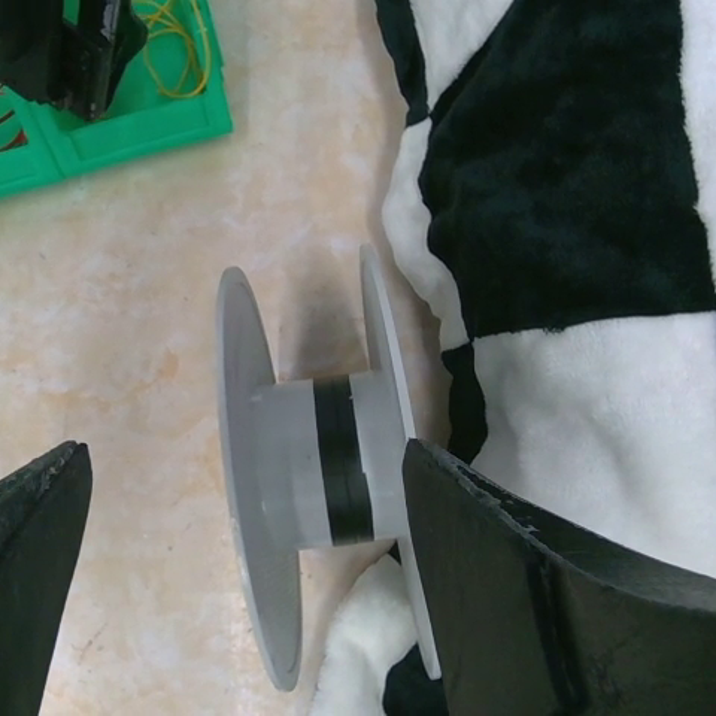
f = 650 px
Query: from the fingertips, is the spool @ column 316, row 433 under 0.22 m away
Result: yes
